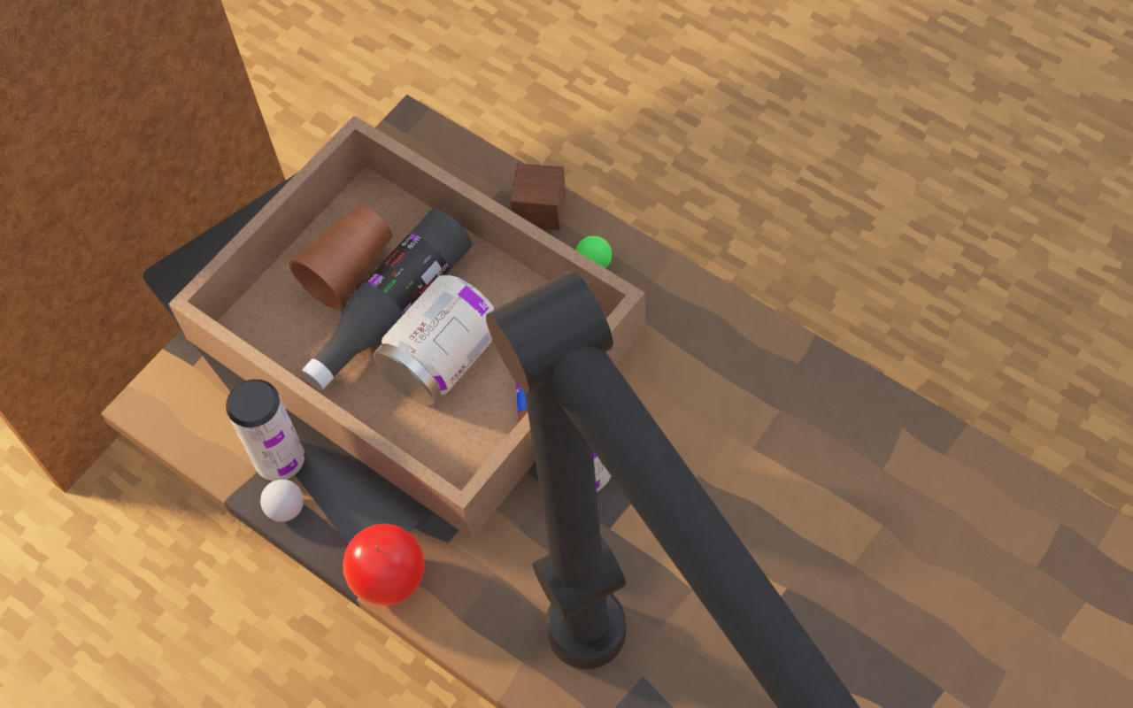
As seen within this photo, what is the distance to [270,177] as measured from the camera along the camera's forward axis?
242.0 cm

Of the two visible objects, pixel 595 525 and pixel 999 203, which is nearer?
pixel 595 525

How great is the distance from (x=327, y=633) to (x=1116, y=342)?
1.217 metres

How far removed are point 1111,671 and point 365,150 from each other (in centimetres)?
96.0

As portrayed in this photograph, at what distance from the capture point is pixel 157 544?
235.7 centimetres

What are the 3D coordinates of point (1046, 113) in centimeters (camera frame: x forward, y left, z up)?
(263.1, -76.5, 38.3)

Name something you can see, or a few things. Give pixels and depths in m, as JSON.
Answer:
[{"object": "bottle", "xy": [390, 292], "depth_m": 1.743}, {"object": "block", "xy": [539, 195], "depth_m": 1.803}]

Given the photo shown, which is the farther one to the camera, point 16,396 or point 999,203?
point 999,203

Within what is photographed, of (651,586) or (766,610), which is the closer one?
(766,610)

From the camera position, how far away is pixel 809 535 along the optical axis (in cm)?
164.8

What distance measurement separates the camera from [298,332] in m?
1.792

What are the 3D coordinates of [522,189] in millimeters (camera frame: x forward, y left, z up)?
(1808, 48, 180)

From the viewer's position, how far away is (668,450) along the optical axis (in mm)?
1071

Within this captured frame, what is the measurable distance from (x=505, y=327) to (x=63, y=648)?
4.804ft

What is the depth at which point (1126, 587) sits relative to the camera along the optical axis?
1.604 m

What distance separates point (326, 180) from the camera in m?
1.838

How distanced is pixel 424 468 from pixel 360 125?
0.432 meters

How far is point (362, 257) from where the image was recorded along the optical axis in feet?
5.817
